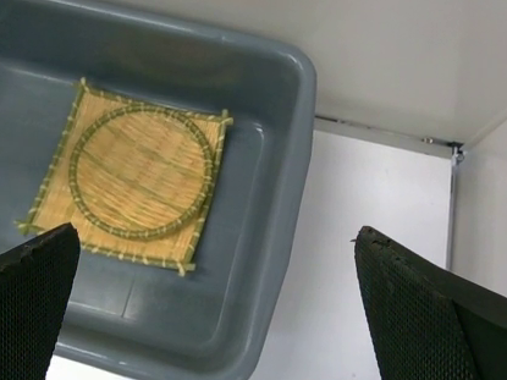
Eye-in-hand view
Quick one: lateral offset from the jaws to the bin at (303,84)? right by 0.078 meters
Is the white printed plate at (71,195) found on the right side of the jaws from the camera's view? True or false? can't see any white printed plate
